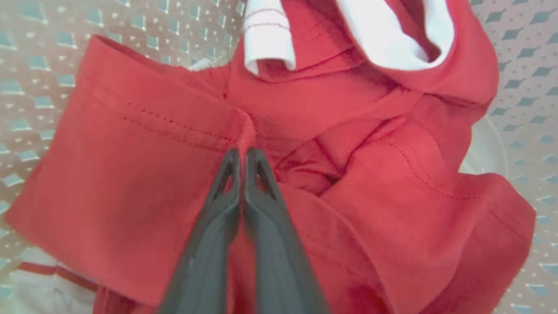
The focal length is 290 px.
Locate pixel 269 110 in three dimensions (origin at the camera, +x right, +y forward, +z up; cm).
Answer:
(-0.4, 13.1, 2.1)

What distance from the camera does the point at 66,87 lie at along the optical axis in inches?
4.17

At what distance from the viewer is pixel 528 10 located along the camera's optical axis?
0.488 ft

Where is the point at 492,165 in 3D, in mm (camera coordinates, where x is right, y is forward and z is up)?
(136, 197, -5)

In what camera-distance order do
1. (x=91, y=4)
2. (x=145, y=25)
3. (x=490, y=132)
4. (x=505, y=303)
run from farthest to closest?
(x=490, y=132) → (x=505, y=303) → (x=145, y=25) → (x=91, y=4)

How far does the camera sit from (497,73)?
16.2cm

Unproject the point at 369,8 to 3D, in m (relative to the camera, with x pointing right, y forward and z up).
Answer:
(0.039, 0.125, 0.063)

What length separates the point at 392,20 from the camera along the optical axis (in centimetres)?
12.8

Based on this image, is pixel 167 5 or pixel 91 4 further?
pixel 167 5

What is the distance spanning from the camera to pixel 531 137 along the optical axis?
0.18 metres

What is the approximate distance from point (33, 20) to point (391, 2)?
5.72 inches

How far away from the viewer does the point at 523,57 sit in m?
0.16

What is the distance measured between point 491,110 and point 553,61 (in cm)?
4.3

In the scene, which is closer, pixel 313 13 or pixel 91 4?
pixel 91 4

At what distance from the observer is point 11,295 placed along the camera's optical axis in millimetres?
97

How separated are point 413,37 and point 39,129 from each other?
6.64 inches

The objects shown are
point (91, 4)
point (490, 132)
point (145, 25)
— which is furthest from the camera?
point (490, 132)

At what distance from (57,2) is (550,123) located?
0.24 metres

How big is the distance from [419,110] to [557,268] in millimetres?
94

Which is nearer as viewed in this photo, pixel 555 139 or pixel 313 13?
pixel 313 13

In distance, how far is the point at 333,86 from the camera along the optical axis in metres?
0.14

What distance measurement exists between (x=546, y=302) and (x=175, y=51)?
206mm

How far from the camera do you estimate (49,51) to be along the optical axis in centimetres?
9.1
